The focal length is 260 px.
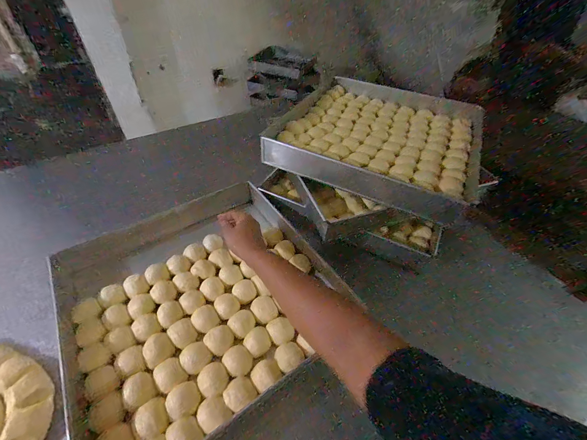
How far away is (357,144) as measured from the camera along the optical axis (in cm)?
61.8

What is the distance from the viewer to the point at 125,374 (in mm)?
389

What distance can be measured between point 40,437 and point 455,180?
77.2 centimetres

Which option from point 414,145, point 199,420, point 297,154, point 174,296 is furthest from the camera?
point 414,145

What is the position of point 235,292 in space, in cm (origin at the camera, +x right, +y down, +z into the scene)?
(-10.9, 13.4, 49.2)

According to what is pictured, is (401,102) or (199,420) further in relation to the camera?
(401,102)

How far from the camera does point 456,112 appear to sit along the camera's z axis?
2.235 feet

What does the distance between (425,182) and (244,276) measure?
0.405 meters

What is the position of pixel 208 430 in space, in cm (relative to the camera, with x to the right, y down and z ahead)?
(-11.3, 27.9, 35.0)

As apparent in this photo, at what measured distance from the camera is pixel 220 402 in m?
0.373

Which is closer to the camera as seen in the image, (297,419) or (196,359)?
(297,419)

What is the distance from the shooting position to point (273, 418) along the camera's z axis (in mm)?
368

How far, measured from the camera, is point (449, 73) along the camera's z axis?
63.2cm

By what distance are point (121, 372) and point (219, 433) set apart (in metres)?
0.171

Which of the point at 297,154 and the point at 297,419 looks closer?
the point at 297,419

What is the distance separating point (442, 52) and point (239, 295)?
27.72 inches

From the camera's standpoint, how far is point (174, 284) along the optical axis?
0.495 meters

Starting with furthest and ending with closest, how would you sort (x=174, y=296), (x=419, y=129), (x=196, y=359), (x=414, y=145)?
(x=419, y=129), (x=414, y=145), (x=174, y=296), (x=196, y=359)

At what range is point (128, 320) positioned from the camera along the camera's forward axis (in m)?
0.445

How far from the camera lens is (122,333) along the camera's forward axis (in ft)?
1.411

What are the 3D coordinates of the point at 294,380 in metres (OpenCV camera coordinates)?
(0.001, 0.241, 0.397)

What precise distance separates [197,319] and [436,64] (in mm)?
790
